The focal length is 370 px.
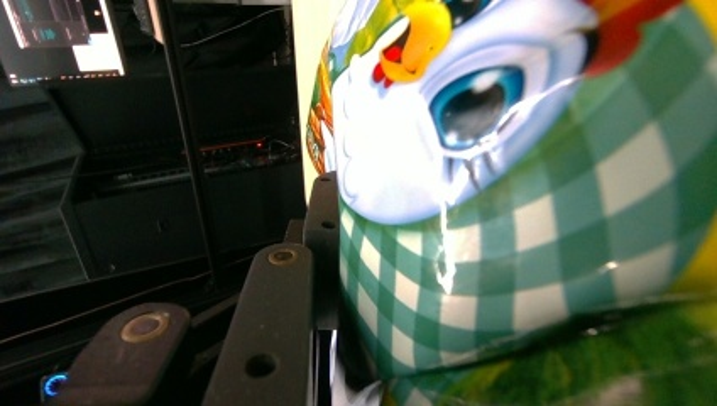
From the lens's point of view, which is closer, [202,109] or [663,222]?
[663,222]

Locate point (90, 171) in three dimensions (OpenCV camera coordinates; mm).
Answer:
(-1228, -145, 1669)

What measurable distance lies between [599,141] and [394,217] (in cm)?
3.4

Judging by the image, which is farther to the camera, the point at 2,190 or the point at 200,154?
the point at 2,190

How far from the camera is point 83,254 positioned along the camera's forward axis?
4.423ft

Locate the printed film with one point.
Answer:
[526,210]

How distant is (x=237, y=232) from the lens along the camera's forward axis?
57.79 inches

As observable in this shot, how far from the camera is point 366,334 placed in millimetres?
78

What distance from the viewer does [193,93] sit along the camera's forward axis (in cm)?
163.9

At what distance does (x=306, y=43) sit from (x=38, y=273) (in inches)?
90.61

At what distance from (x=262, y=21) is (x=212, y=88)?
42.4 centimetres

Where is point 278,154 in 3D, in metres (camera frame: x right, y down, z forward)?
(-0.437, -0.265, 2.002)

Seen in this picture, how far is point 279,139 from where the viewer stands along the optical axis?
2.012 meters

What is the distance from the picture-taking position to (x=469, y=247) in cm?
5.8

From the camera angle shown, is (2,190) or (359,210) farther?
(2,190)

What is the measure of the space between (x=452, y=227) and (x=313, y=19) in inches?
18.04

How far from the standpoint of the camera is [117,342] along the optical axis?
62mm

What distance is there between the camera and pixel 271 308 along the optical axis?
69 millimetres
